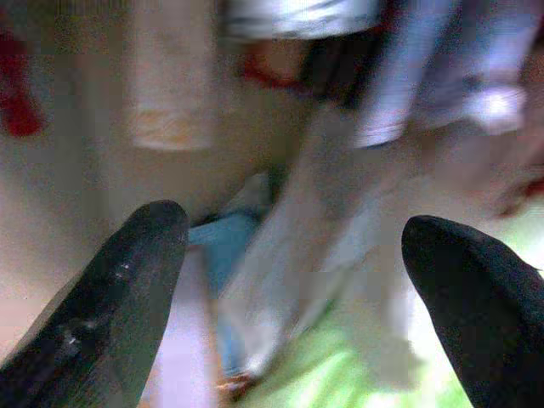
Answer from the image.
Q: For this image, is point (424, 371) less than 11 centimeters away from the camera?
A: No.
Q: Measure the straight-line distance from point (424, 371) to point (246, 286). I need it in centimeters.
A: Approx. 28.7 centimeters.
Q: How far off is point (246, 286) from whoever took this picture? I need it in centimeters.
A: Approx. 50.5 centimeters.
Q: Please tell me the depth of point (529, 276) as seen from the camera. I need it in centimeters.
A: Approx. 6.5 centimeters.
Q: Depth of point (365, 201) from the viewer? I need it in centimeters.
A: Approx. 32.2 centimeters.
Q: Of the two, point (510, 342) and point (228, 315), which one is farther back?
A: Point (228, 315).
